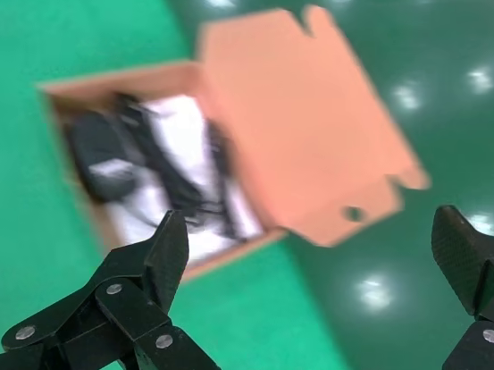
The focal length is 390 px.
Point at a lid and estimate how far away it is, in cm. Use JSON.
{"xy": [325, 152], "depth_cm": 50.1}
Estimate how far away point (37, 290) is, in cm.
38.2
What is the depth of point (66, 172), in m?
0.439
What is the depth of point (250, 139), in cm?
46.8
